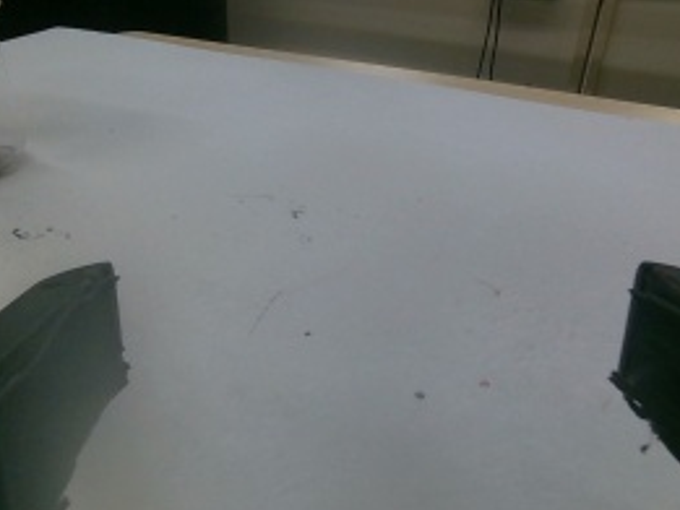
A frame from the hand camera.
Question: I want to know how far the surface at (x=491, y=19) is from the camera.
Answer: roughly 142 centimeters

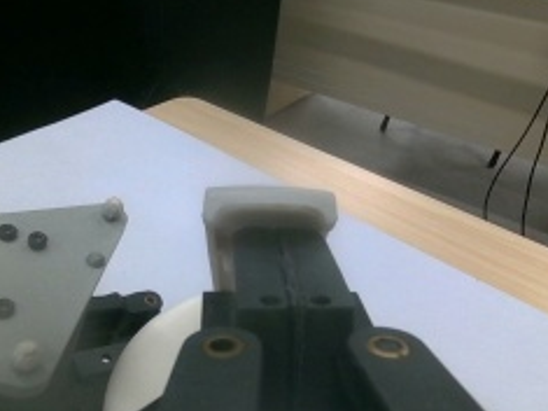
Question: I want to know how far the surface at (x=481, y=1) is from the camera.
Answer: roughly 127 centimeters

